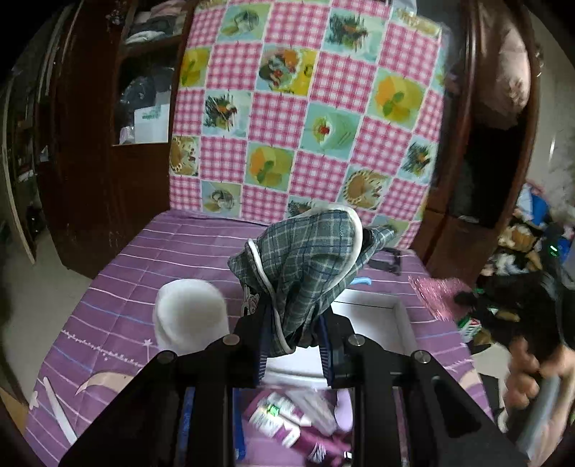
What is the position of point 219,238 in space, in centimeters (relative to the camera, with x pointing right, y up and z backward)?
(-19.5, 0.8, -57.0)

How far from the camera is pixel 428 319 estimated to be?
16.33 inches

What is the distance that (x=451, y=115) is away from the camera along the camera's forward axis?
445mm

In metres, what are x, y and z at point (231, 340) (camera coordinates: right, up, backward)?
(-0.023, -0.038, -0.077)

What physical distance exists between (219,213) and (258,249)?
1.851ft

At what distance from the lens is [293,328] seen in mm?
101

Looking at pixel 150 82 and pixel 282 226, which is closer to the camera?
pixel 282 226

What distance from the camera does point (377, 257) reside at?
58.3 centimetres

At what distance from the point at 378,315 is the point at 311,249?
40.0 centimetres

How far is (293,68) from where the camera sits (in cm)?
36.7

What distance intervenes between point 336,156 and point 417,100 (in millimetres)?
244

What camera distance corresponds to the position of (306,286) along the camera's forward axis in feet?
0.301

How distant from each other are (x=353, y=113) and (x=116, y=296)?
0.640 m

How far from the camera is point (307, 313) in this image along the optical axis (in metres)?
0.098

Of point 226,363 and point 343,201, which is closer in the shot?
point 226,363

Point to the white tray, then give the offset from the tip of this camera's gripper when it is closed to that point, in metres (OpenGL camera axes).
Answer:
[395,312], offset (0.219, -0.118, -0.285)

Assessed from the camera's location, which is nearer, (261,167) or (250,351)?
(250,351)

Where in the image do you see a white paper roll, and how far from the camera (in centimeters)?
(190, 316), 20.5 centimeters

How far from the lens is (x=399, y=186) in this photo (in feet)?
1.708
